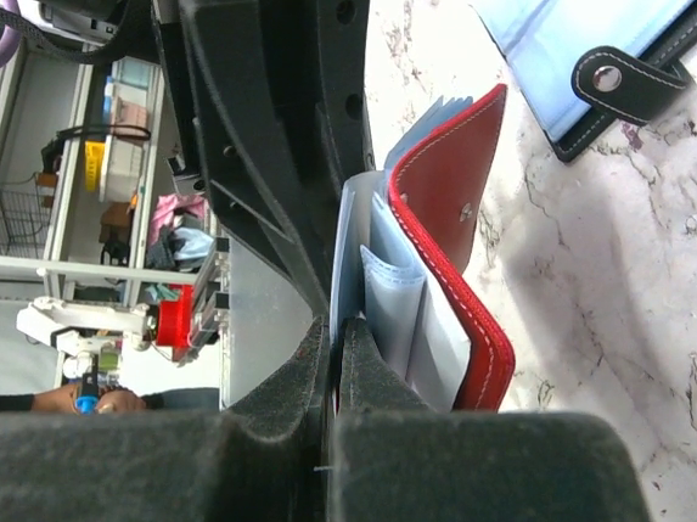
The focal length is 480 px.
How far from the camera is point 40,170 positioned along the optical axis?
2.186 meters

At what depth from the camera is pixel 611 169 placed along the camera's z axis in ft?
0.689

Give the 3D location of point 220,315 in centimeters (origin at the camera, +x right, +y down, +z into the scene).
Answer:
(-23.5, 10.1, 88.6)

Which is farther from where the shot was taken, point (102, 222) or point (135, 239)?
point (102, 222)

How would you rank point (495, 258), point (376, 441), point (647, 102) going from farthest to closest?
1. point (495, 258)
2. point (647, 102)
3. point (376, 441)

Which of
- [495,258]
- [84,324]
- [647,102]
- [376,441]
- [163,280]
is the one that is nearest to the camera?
[376,441]

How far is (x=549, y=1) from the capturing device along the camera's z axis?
250 millimetres

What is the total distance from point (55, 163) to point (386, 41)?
2.227 meters

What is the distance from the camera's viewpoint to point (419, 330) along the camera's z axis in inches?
4.98

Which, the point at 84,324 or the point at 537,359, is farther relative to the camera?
the point at 84,324

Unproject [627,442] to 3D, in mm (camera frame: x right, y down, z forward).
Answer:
(115, 75, 190)

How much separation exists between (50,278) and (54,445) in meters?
2.292

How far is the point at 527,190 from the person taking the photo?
25.5cm

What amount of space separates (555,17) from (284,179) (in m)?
0.180

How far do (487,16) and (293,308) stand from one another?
37.7 cm

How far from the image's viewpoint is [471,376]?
0.365 ft

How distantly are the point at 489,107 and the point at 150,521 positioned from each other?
171 millimetres

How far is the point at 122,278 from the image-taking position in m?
2.052

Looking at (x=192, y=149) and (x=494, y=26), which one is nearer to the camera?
(x=192, y=149)

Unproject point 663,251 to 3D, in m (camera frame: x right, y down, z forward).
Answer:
(0.126, -0.004, 0.185)

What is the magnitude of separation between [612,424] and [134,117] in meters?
2.593

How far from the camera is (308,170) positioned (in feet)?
0.618

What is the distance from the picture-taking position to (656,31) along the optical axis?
0.194 meters
